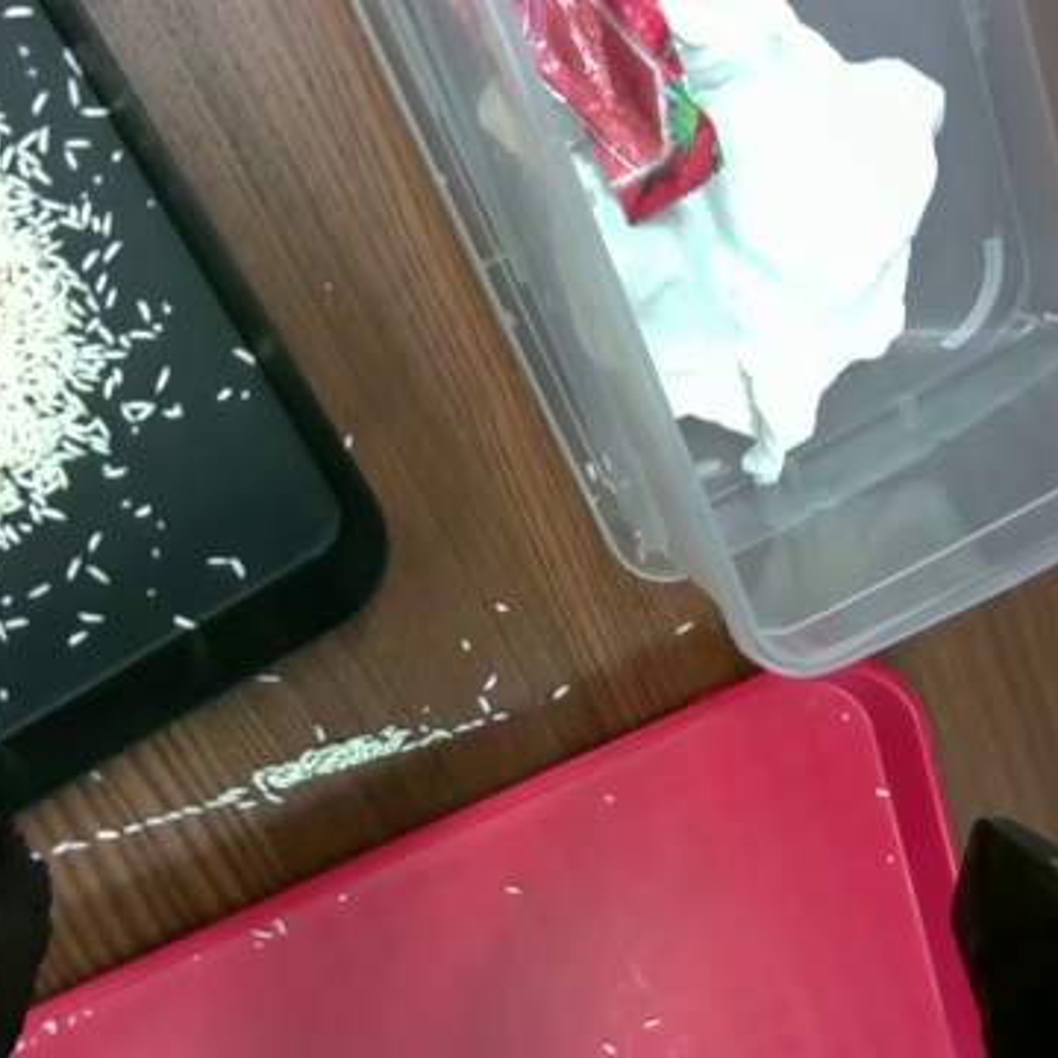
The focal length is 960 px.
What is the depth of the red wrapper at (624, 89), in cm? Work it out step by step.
Real size ≈ 2.9 cm
Endpoints: (574, 113), (681, 64)
Size in the image = √((681 − 574)² + (113 − 64)²) = 118 px
Distance from the camera = focal length × real size / size in the image = 960 × 2.9 / 118 = 23.6 cm
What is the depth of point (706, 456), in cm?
30.7
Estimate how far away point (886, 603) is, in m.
0.225
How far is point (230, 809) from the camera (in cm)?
30.8
